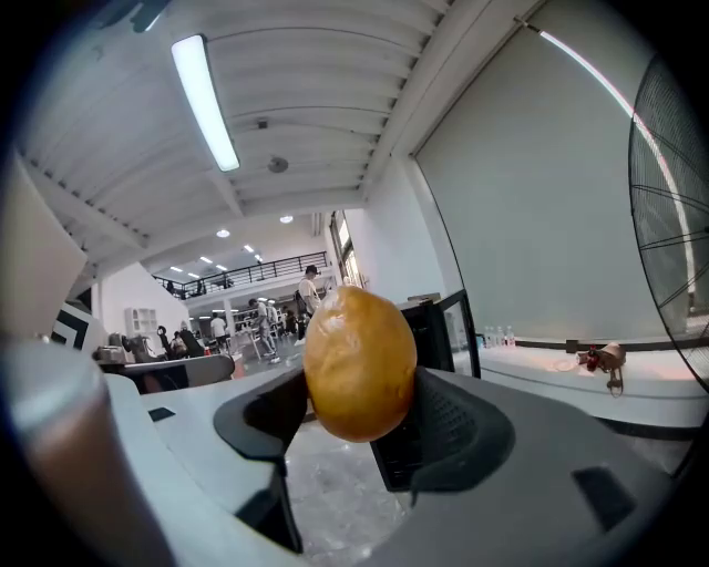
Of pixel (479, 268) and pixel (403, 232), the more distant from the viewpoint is pixel (403, 232).
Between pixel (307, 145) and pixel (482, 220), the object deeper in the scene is pixel (307, 145).
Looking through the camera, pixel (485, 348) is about 1.41 m away.
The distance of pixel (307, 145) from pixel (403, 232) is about 1.60 m.
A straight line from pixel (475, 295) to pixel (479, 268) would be 0.27 m long.
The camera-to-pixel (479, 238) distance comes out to 1.31 m.
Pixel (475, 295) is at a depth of 1.47 m.
